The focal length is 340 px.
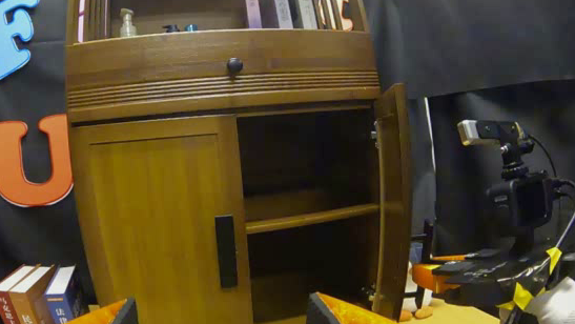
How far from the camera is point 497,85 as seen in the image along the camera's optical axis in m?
1.047

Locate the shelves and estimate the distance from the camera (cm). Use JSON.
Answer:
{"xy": [310, 216], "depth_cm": 63.9}

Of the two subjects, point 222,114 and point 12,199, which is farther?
point 12,199

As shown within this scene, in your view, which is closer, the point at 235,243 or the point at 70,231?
the point at 235,243

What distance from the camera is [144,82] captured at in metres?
0.496

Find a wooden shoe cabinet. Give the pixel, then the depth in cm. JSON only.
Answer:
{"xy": [221, 76], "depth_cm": 53.7}

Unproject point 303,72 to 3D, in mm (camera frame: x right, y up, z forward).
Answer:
(32, 181, 583)

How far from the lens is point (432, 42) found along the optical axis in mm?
1205

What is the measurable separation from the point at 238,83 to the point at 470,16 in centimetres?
104.0

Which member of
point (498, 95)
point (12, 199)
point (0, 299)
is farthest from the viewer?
point (498, 95)

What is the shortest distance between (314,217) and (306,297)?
0.350 m

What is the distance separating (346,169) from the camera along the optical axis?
79.7cm

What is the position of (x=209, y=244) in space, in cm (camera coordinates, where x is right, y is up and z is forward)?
(-12.9, -16.2, 54.9)

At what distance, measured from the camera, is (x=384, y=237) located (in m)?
0.628

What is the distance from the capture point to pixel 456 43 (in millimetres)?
1095

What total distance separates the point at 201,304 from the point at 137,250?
0.169 m

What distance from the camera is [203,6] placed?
33.81 inches

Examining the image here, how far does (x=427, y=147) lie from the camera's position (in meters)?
1.343

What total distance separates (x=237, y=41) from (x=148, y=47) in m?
0.153

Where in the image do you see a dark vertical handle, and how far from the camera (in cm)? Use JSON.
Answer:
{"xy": [226, 250], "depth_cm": 54.5}
